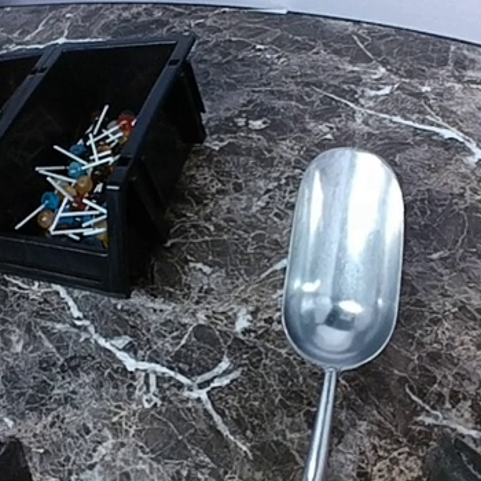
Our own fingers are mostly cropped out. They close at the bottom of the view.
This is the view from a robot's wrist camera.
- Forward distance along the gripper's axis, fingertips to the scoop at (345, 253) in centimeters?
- 13.8 centimeters.
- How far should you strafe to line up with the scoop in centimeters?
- Approximately 5.8 centimeters to the right.
